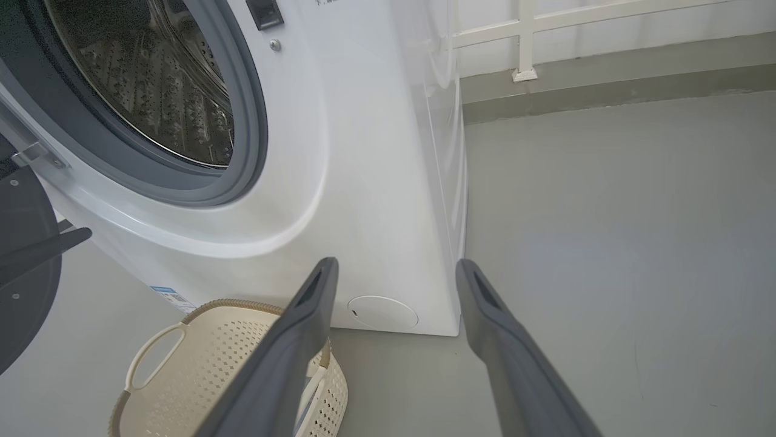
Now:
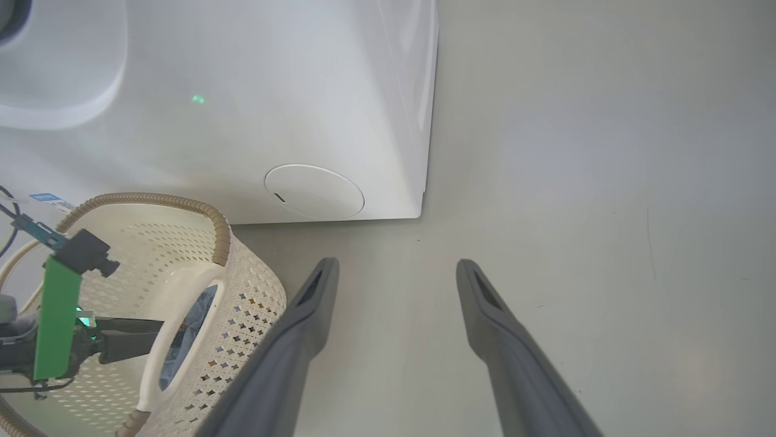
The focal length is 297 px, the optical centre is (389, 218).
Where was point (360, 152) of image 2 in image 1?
[423, 292]
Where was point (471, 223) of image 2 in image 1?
hidden
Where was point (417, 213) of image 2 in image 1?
[456, 332]
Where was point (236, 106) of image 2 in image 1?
[352, 262]
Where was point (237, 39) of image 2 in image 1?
[368, 236]
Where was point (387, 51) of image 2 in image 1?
[447, 240]
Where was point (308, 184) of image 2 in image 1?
[380, 306]
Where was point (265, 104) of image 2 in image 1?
[370, 263]
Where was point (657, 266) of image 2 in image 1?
[643, 390]
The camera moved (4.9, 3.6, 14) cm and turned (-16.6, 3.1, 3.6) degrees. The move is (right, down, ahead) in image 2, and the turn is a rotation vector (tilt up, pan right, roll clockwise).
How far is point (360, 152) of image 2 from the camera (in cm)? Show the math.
Same point in image 1: (423, 292)
Lens distortion: small
Without the rotation = (423, 292) rotated by (16.6, -3.1, -3.6) degrees = (408, 203)
Disparity in y = 203 − 152 = 51 px
Pixels from centre = 203 − 218 = -15 px
Depth = (focal length × move down − pixels from centre × move ahead) / disparity = (297 × 3.6 − (-15) × 14) / 51 = (1069.2 − (-210)) / 51 = 1279.2 / 51 = 25.1 cm
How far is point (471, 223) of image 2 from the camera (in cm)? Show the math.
Same point in image 1: hidden, so can't triangulate
Depth by eye ≈ 34.2 cm
